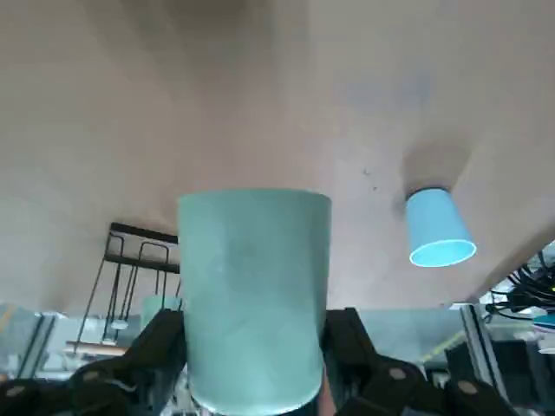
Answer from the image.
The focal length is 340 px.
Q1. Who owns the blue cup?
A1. I can't tell who owns it from the photo.

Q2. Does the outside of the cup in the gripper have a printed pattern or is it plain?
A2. It's plain, with no printed pattern visible.

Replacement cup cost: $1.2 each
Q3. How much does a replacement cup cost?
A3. $1.2 each

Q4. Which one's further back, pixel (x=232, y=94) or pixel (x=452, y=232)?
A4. pixel (x=452, y=232)

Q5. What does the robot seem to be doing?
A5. Picking up or moving a cup

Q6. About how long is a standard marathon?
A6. A standard marathon is about 42.2 kilometres long.

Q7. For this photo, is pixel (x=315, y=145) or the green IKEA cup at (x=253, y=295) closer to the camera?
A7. green IKEA cup at (x=253, y=295)

